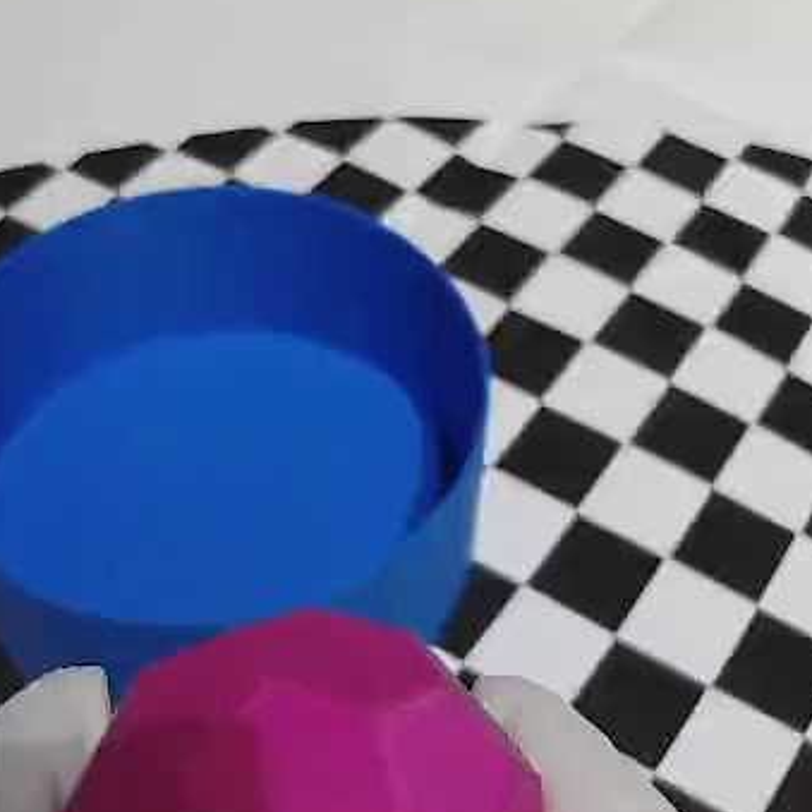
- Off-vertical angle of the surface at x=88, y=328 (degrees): 2 deg
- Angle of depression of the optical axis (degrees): 49 deg
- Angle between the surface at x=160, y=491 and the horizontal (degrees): 1 deg
